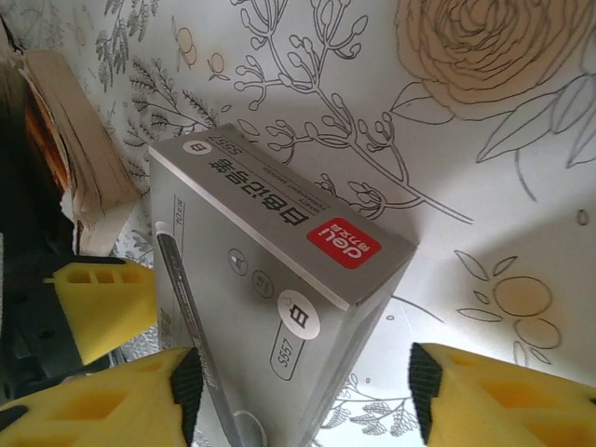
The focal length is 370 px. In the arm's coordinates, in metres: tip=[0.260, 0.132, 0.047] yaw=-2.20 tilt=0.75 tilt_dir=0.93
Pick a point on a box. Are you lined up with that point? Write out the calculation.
Box: at (270, 279)
Where the gripper would land if it went straight down: (314, 354)
Gap right in the picture ≈ -0.015 m
Gap up in the picture ≈ 0.017 m
Picture right, in the arm's axes = (cos(yaw), sin(yaw)) = (cos(-2.20), sin(-2.20)) = (-0.589, -0.808)
Picture up, in the arm's axes = (-sin(yaw), cos(yaw)) = (0.808, -0.589)
Move = gap right × picture right + gap up × picture up = -0.015 × (-0.589, -0.808) + 0.017 × (0.808, -0.589) = (0.023, 0.002) m
Target = tip + move = (0.260, 0.132) + (0.023, 0.002) = (0.283, 0.134) m
Length of the move = √(0.023² + 0.002²) = 0.023 m
Lined up (within 0.02 m)? 0.023 ≥ 0.02, so no
